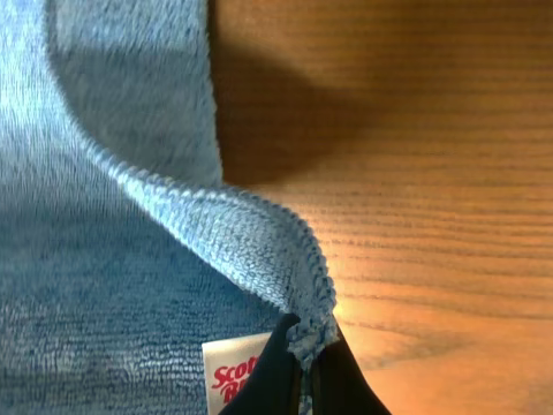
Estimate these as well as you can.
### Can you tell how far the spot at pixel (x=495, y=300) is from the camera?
I'd estimate 14.6 centimetres.

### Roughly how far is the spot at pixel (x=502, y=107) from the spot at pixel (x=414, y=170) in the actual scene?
That's roughly 3.6 centimetres.

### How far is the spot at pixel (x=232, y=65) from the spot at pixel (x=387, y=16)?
It's about 5.4 centimetres.

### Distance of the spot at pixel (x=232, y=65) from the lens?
Approximately 13.1 centimetres.

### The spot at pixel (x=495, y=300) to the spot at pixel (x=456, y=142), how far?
I'd say 6.9 centimetres.

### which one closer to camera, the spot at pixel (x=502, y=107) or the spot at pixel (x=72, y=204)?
The spot at pixel (x=502, y=107), by the look of it.

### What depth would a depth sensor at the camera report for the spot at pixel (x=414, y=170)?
Its depth is about 13.4 centimetres.

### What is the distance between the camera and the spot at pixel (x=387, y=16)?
Estimated at 11.9 centimetres.

